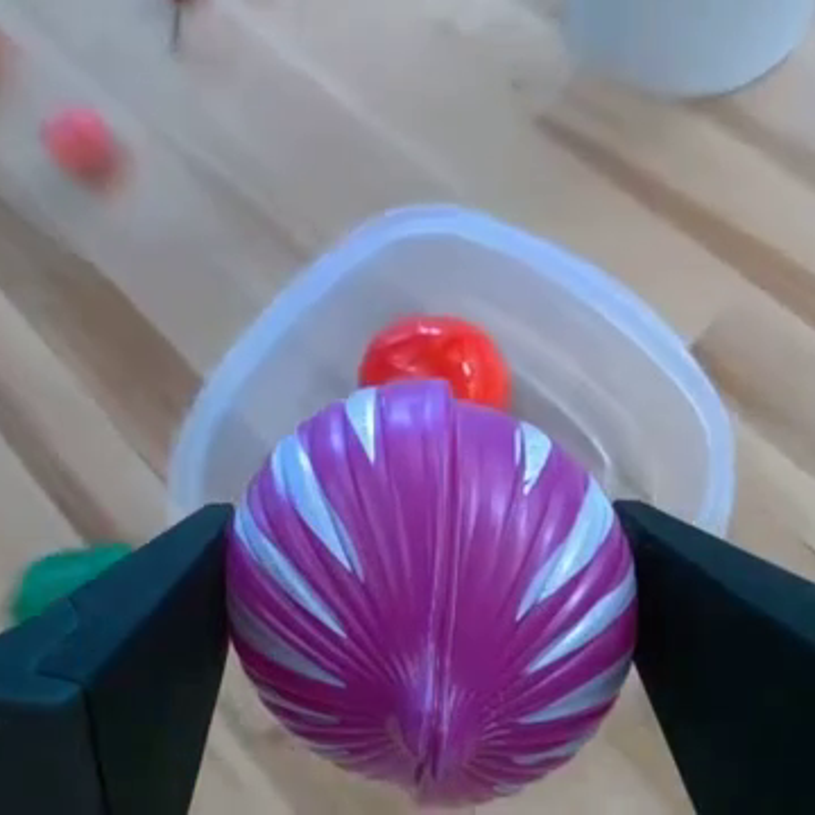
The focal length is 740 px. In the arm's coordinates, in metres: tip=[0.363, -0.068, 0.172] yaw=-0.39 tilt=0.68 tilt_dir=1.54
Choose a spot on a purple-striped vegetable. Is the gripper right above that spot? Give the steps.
Purple-striped vegetable: at (431, 582)
Going straight down, the gripper lands at: (430, 538)
Error right in the image ≈ 0.005 m
Error up in the image ≈ -0.008 m
Image right, in the arm's axes = (cos(yaw), sin(yaw)) = (cos(-0.39), sin(-0.39)) = (0.925, -0.380)
Image up, in the arm's axes = (-sin(yaw), cos(yaw)) = (0.380, 0.925)
Move = error right * image right + error up * image up = 0.005 * (0.925, -0.380) + (-0.008) * (0.380, 0.925) = (0.002, -0.009) m
New position = tip + move = (0.363, -0.068) + (0.002, -0.009) = (0.365, -0.077) m
Length of the move = sqrt(0.002^2 + (-0.009)^2) = 0.009 m
Lined up (within 0.02 m)? 0.009 < 0.02, so yes
